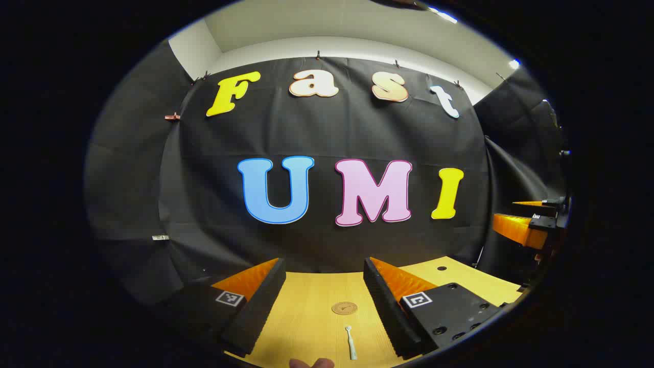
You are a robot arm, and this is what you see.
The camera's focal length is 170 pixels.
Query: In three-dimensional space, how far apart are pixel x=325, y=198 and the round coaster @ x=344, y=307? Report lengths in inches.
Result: 19.9 inches
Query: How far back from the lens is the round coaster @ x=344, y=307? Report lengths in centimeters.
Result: 44.2 centimeters
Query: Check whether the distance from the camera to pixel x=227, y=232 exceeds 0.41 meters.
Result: yes
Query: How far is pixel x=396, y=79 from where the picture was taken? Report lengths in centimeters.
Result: 65.1 centimeters
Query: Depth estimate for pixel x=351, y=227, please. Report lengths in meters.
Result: 0.681 meters
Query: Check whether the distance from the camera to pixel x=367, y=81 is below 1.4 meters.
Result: yes
